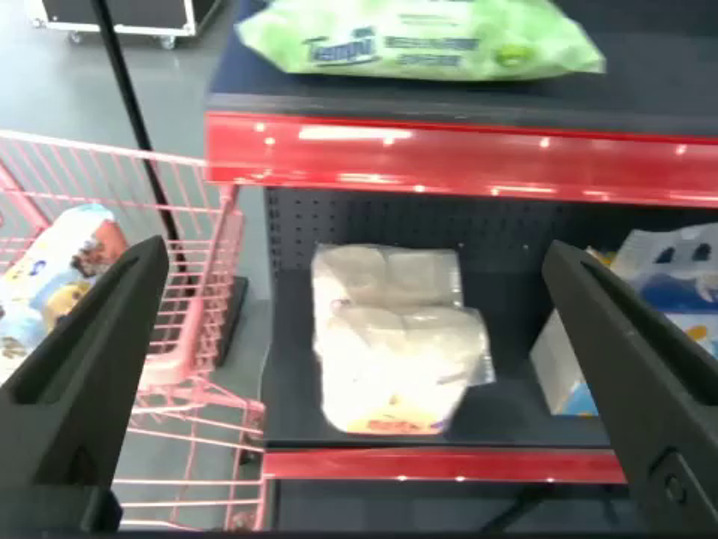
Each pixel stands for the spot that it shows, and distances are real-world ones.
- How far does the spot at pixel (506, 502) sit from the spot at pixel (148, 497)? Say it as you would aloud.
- Six hundred sixty-five millimetres
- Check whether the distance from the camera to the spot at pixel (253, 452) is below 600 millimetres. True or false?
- False
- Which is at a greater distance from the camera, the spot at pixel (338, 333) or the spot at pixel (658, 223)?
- The spot at pixel (658, 223)
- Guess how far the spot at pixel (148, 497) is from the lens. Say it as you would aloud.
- Nine hundred eight millimetres
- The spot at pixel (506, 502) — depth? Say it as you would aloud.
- Eight hundred seventy-one millimetres
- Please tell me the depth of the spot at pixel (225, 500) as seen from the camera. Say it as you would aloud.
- Nine hundred six millimetres
